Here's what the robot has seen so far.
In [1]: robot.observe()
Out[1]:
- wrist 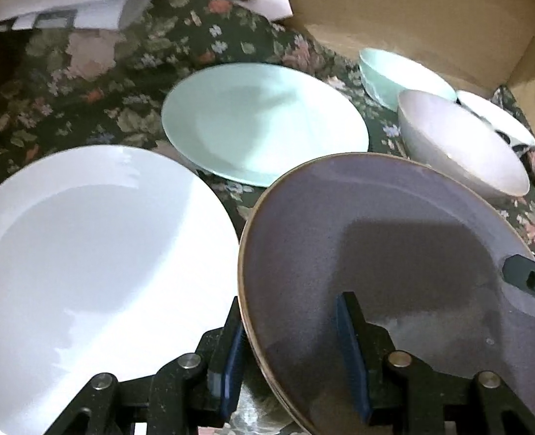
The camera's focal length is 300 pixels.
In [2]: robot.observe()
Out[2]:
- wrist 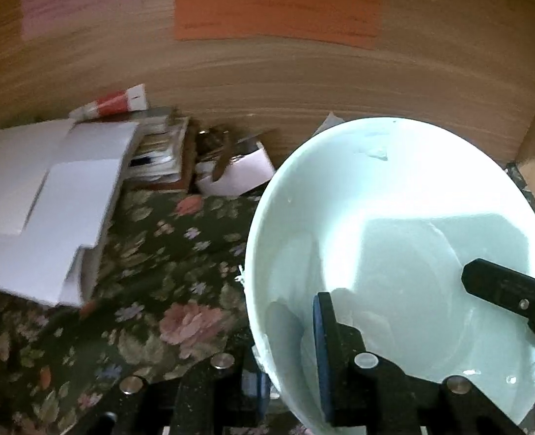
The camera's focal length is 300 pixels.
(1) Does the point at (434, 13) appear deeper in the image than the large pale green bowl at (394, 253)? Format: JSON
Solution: {"result": true}
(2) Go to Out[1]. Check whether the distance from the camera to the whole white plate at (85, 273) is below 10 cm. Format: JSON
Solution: {"result": false}
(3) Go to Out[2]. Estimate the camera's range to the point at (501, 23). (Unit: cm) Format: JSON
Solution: {"result_cm": 23.1}
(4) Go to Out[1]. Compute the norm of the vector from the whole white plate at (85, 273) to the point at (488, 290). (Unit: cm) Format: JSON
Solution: {"result_cm": 24.4}
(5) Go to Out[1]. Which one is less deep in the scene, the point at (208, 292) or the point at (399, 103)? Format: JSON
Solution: {"result": "point at (208, 292)"}
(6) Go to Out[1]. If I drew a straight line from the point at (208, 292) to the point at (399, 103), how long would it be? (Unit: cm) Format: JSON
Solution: {"result_cm": 21.9}
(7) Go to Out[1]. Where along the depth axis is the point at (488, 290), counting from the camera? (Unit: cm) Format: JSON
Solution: {"result_cm": 14.6}
